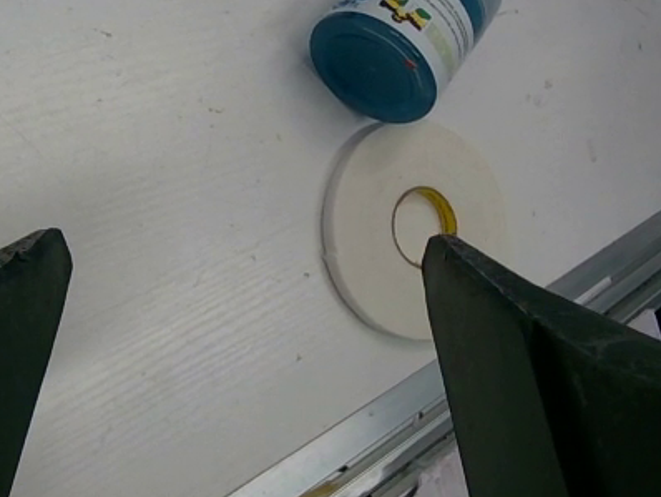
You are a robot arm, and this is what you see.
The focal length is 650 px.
Would a rightward motion of the gripper carry it away from the white tape roll?
[A] No
[B] Yes
A

Taking the white tape roll as the starting point, is the round blue-lidded container near (391, 45) up or down in the frame?
[A] up
[B] down
A

Which way — left or right — should the gripper slide to line up with the round blue-lidded container near (391, 45)?
[A] right
[B] left
A

